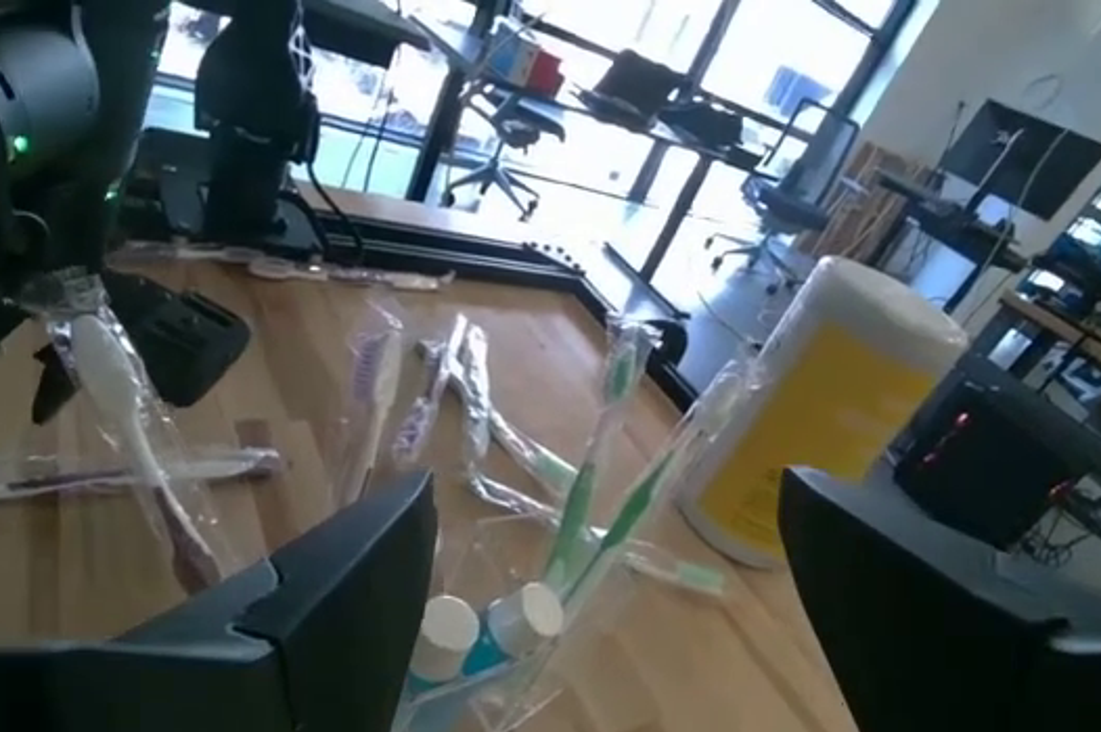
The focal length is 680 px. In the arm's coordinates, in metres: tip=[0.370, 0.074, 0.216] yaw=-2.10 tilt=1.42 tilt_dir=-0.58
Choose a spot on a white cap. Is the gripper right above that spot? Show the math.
White cap: at (451, 626)
Spot straight below the gripper: below the image
Offset right in the image ≈ -0.005 m
Offset up in the image ≈ 0.078 m
Image right, in the arm's axes = (cos(yaw), sin(yaw)) = (cos(-2.10), sin(-2.10)) = (-0.505, -0.863)
Image up, in the arm's axes = (-sin(yaw), cos(yaw)) = (0.863, -0.505)
Move = offset right × image right + offset up × image up = -0.005 × (-0.505, -0.863) + 0.078 × (0.863, -0.505) = (0.070, -0.035) m
Target = tip + move = (0.370, 0.074) + (0.070, -0.035) = (0.440, 0.039) m
Length of the move = √(0.070² + (-0.035)²) = 0.078 m
Lined up (within 0.02 m)? 0.078 ≥ 0.02, so no
